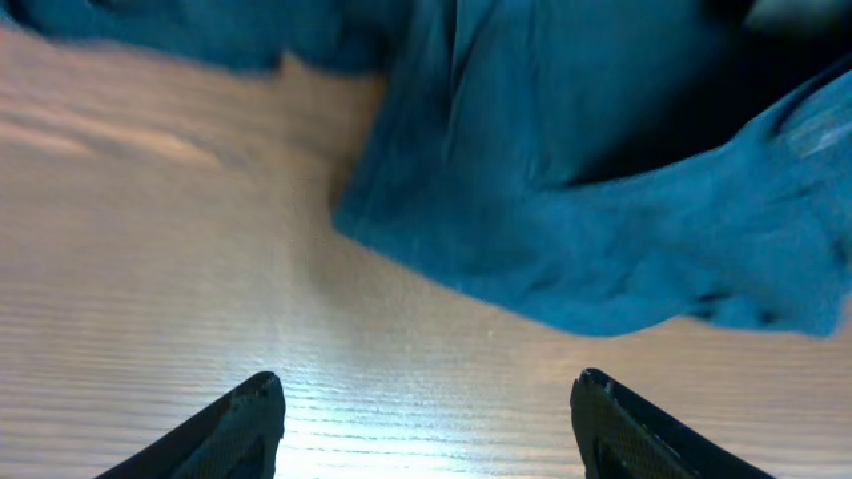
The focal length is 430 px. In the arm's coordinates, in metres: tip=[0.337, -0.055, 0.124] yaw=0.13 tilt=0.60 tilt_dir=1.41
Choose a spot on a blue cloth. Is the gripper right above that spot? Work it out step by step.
Blue cloth: pixel (626, 107)
Where the gripper would land: (376, 332)
Offset right in the image ~ 0.143 m
Offset up in the image ~ 0.132 m
Image right, in the arm's axes = (cos(yaw), sin(yaw)) = (cos(0.13), sin(0.13)) = (0.992, 0.130)
Image up, in the arm's axes = (-sin(yaw), cos(yaw)) = (-0.130, 0.992)
Move = offset right * image right + offset up * image up = 0.143 * (0.992, 0.130) + 0.132 * (-0.130, 0.992) = (0.125, 0.150) m
Goal = tip + move = (0.337, -0.055) + (0.125, 0.150) = (0.462, 0.095) m
Length of the move = sqrt(0.125**2 + 0.150**2) = 0.195 m
Lined up (within 0.02 m)? 0.195 >= 0.02, so no
